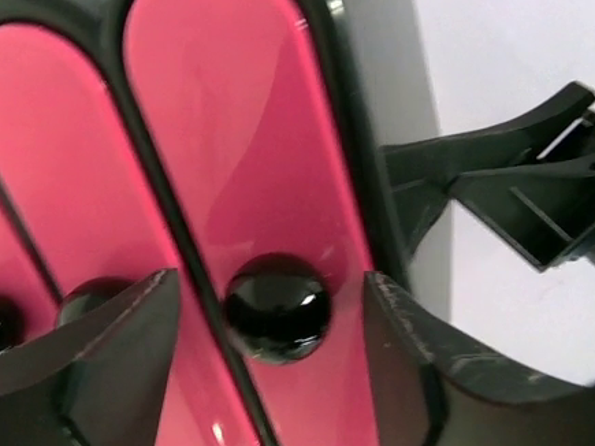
### For this image, determine the depth of the round black knob located at column 278, row 311. Answer in mm. A rough figure will do.
142

### How far into the scene is the surface at column 540, row 319, counting from the camera? Answer in mm. A rough figure will do.
659

### Relative to the camera, is the surface at column 209, row 52 farther off than the surface at column 32, row 127?
no

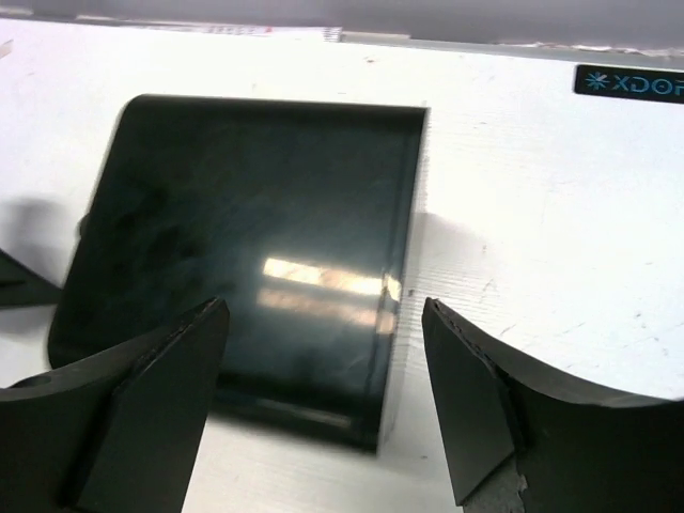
### For this image, determine the depth of the dark label located at column 631, row 81. Answer in mm. A rough figure will do.
399

### How far into the scene is the surface at column 663, row 376, counting from the camera? Answer in mm. A rough figure will do.
332

### Relative to the camera, is the surface at column 31, row 74 farther off than the surface at column 320, row 394?
yes

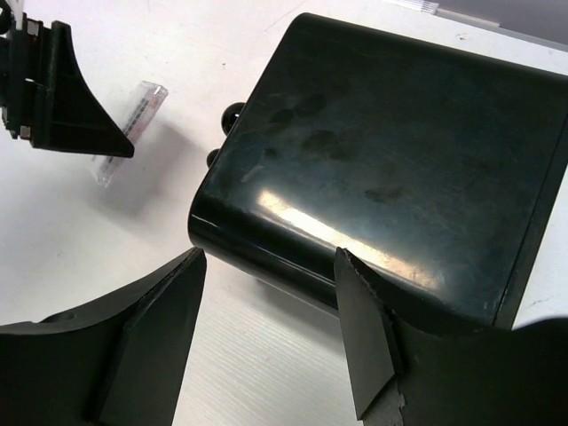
### For this image, determine the depth of the black box located at column 390, row 160. Answer in mm. A rough figure will do.
202

### How far into the scene is the surface at column 521, row 126, counting from the camera? Answer in mm. A rough figure will do.
193

### Relative to the camera, is the surface at column 535, row 153 farther off than the surface at column 388, row 298?
yes

